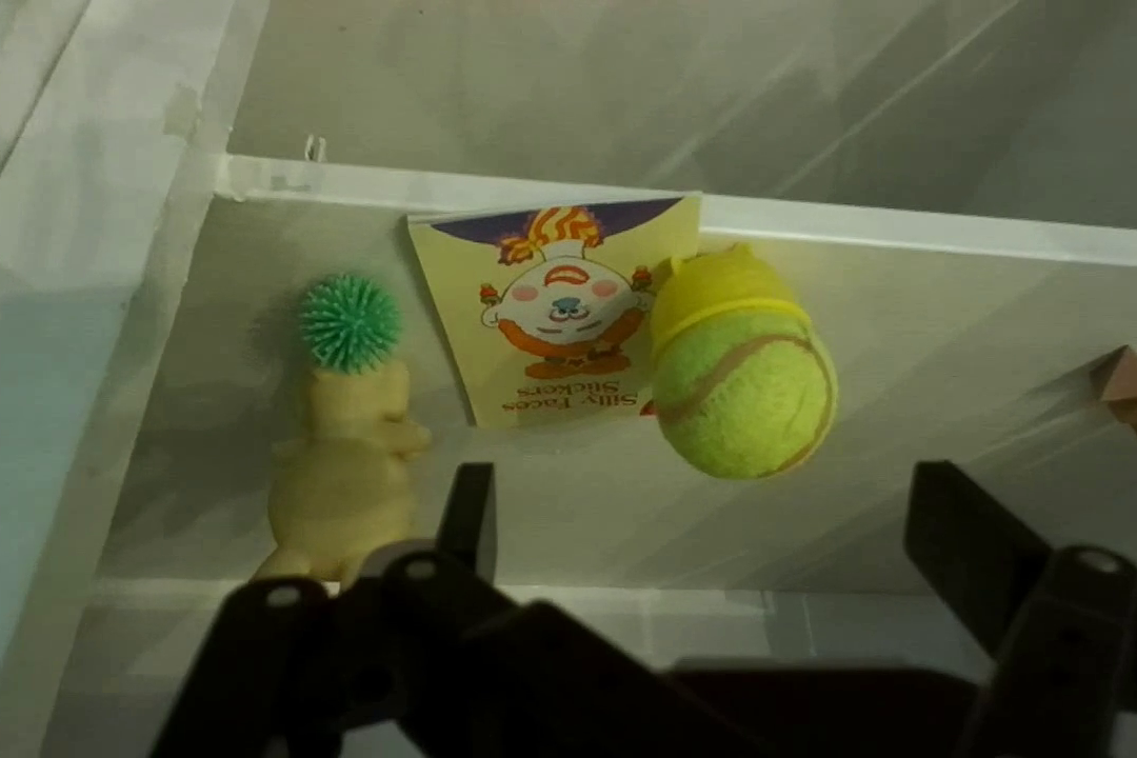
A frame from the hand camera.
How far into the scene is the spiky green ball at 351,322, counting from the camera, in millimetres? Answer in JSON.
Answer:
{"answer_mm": 278}
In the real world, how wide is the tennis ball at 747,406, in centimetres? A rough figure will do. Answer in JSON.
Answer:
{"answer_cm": 6}
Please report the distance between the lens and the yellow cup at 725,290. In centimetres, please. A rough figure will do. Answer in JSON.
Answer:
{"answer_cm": 27}
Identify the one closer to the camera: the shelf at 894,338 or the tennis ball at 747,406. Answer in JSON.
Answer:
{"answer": "tennis ball"}
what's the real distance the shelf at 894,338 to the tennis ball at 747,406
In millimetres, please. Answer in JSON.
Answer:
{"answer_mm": 131}
